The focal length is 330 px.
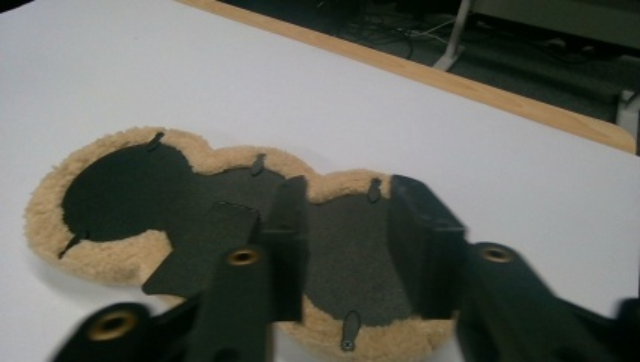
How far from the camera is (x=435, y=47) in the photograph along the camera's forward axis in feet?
5.550

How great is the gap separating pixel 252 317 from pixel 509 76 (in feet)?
5.823

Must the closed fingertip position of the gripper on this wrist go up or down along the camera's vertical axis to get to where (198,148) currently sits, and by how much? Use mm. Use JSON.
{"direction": "up", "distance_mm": 32}

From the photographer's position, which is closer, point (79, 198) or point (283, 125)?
point (79, 198)

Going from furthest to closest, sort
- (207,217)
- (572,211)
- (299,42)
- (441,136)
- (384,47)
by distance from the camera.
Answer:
(384,47) → (299,42) → (441,136) → (572,211) → (207,217)

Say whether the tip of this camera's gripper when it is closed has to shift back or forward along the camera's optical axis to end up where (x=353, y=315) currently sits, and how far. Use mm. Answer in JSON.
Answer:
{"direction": "forward", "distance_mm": 70}

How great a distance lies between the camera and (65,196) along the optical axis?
22.8 centimetres

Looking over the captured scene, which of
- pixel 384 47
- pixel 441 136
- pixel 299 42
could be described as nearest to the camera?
pixel 441 136

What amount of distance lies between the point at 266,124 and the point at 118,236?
16.4cm

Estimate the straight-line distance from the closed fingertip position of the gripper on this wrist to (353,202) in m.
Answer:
0.118

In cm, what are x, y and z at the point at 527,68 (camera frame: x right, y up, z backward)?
(98.9, 53.3, -154.8)

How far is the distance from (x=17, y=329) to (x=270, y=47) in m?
0.360

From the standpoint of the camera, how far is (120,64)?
385 mm

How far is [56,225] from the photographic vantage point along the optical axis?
0.212 meters

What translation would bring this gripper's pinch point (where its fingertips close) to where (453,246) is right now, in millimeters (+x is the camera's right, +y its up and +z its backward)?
(20, -8, 41)

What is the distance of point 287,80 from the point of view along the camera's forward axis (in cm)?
37.1

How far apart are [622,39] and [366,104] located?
143.5cm

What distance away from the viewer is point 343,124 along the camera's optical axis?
0.324m

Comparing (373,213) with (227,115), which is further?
(227,115)

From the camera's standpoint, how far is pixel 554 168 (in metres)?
0.293

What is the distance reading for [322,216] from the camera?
22.2cm

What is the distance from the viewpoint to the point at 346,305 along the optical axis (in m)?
0.186

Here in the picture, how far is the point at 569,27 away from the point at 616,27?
13.8 cm

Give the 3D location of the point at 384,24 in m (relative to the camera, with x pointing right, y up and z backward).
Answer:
(0.365, 0.881, -1.847)

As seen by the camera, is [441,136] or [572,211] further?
[441,136]

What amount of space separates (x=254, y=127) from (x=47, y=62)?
27.9 cm

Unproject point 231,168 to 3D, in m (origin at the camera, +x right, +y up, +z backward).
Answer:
(-0.066, 0.009, -0.246)
